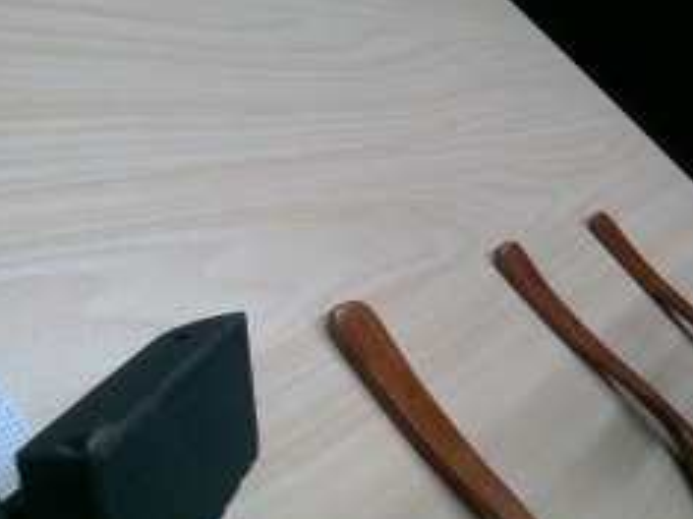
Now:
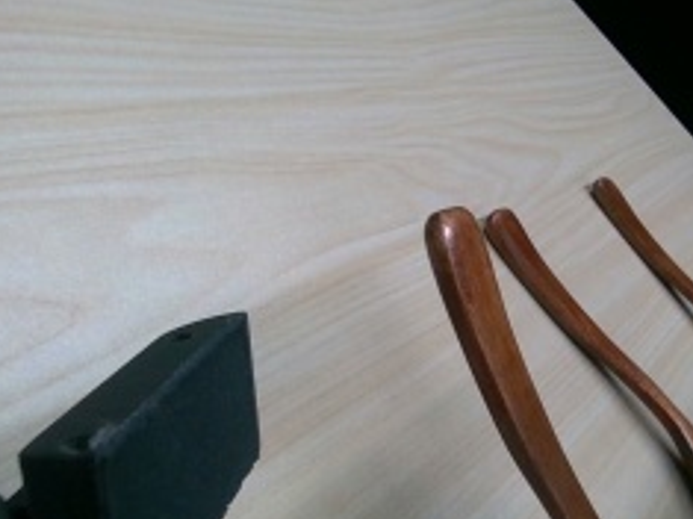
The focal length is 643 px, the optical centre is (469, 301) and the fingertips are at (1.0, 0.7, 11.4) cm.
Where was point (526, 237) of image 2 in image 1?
[532, 265]
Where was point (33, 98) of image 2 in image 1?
[128, 166]
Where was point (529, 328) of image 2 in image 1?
[537, 343]
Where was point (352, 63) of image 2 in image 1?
[373, 123]
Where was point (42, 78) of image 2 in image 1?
[133, 149]
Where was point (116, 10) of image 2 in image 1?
[182, 91]
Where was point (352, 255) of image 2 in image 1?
[383, 283]
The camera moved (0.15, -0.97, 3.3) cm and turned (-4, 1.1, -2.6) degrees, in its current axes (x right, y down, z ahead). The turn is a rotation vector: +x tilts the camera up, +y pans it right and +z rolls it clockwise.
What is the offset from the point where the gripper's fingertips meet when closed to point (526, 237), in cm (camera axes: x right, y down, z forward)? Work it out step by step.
Same point in image 1: (532, 265)
Lens distortion: small
Without the rotation = (532, 265) rotated by (4, -1.1, 2.6) degrees = (523, 222)
Parallax in y = 222 − 237 = -15 px
Pixels from centre = 222 − 301 = -79 px
Depth = (focal length × move down − pixels from centre × move ahead) / parallax = (643 × (-0.97) − (-79) × 3.3) / (-15) = (-623.71 − (-260.7)) / (-15) = -363.01 / (-15) = 24.2 cm
Right of the camera = (x − centre x) × depth / focal length = (526 − 469) × 24.2 / 643 = 2.1 cm
Down from the camera = (y − centre y) × depth / focal length = (237 − 301) × 24.2 / 643 = -2.4 cm
Offset = (right, down, depth) − fingertips = (2.1, -2.4, 24.2) − (1.0, 0.7, 11.4) = (1.1, -3.1, 12.8) cm
Is that point where the fingertips would close? no
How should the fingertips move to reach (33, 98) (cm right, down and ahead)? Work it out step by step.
Same point in image 1: (128, 166)
Lens distortion: small
Without the rotation = (128, 166) rotated by (4, -1.1, 2.6) degrees = (113, 100)
Parallax in x = 113 − 33 = 80 px
Pixels from centre = 113 − 469 = -356 px
Depth = (focal length × move right − pixels from centre × move ahead) / parallax = (643 × 0.15 − (-356) × 3.3) / 80 = (96.45 − (-1174.8)) / 80 = 1271.25 / 80 = 15.9 cm
Right of the camera = (x − centre x) × depth / focal length = (33 − 469) × 15.9 / 643 = -10.8 cm
Down from the camera = (y − centre y) × depth / focal length = (98 − 301) × 15.9 / 643 = -5.0 cm
Offset = (right, down, depth) − fingertips = (-10.8, -5.0, 15.9) − (1.0, 0.7, 11.4) = (-11.8, -5.7, 4.5) cm
Is that point where the fingertips would close? no
